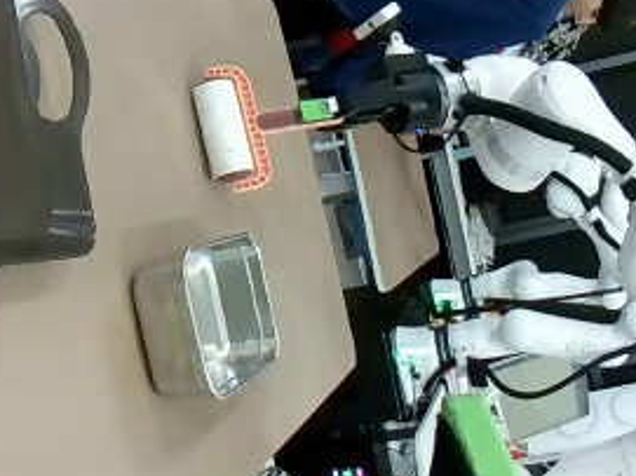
Depth of point x=195, y=406 from the viewer in cm? Leave out the unit. 74.7
Can you tell how far point x=259, y=78 is from the camera in cm? Leave out the unit. 112.8
How far into the scene is point x=113, y=104, counting from the camera in cm? Leave out the unit. 70.7
Work out which of point x=113, y=22 and point x=205, y=45 is closer to the camera. point x=113, y=22
Guess how far point x=184, y=8 is from the lens. In cm, please. Leave out the unit. 91.5
Tell me the distance from the viewpoint to point x=320, y=277. In cm, please. Leave out the unit. 120.4
